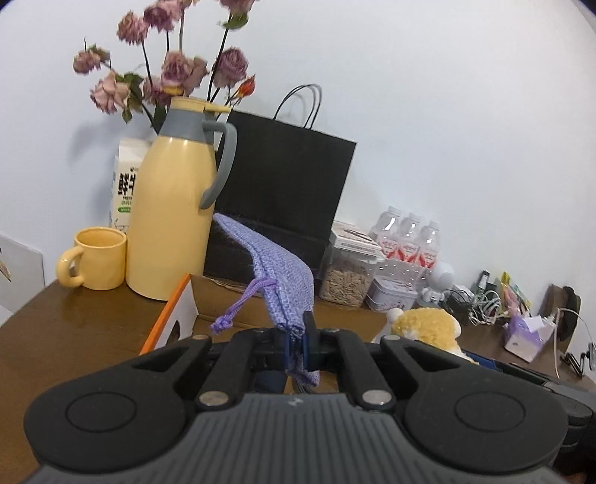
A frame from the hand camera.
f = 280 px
[request] From this vantage point, how far off is the yellow jug located at (171, 216)?
a) 37.1 centimeters
b) 18.8 centimeters
[reply] a)
[request] How far is the yellow mug located at (95, 263) from where the picture was taken?
a) 35.0 centimeters
b) 22.6 centimeters
[reply] a)
[request] Depth to the purple pouch located at (275, 274), please.
a) 27.3 centimeters
b) 12.7 centimeters
[reply] b)
[request] Depth estimate for pixel (159, 278), please.
a) 79.9 centimeters
b) 39.3 centimeters
[reply] b)
[request] From pixel (225, 382), how far is the yellow jug located at (171, 216)?
a) 70.7 centimeters
b) 50.0 centimeters
c) 99.9 centimeters
d) 35.4 centimeters
[reply] d)
[request] What's the camera's distance to pixel (181, 169)?
a) 36.0 centimeters
b) 68.1 centimeters
[reply] a)
[request] please estimate depth for pixel (309, 152)
a) 95.6 centimeters
b) 26.9 centimeters
c) 50.7 centimeters
[reply] c)
